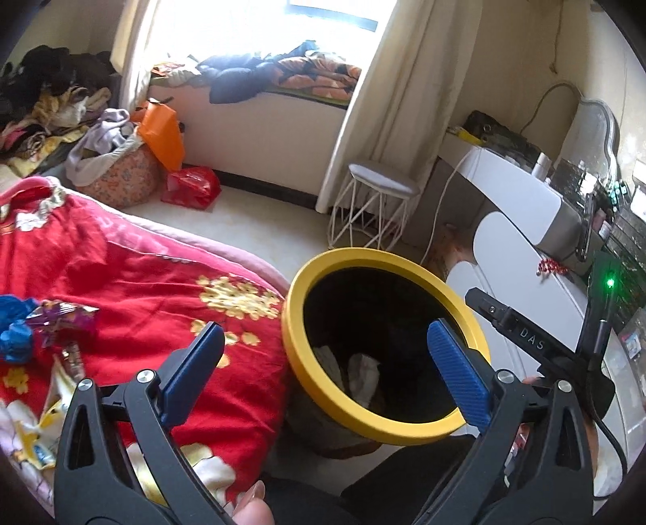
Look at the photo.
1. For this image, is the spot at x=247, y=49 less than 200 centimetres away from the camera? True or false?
true
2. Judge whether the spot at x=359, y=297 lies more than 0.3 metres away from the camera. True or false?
true
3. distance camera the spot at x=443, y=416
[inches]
8.1 inches
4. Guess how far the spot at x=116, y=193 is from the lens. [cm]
95.0 centimetres
